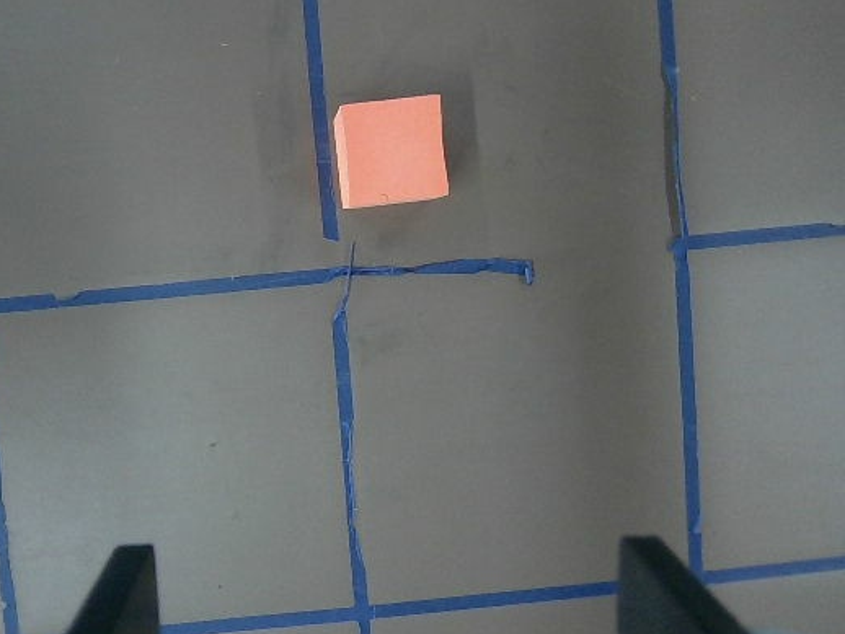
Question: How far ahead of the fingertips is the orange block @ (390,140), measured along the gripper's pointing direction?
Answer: 30.8 centimeters.

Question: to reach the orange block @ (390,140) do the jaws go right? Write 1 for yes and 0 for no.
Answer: 1

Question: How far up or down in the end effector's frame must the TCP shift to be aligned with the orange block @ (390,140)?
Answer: 11.4 centimeters up.

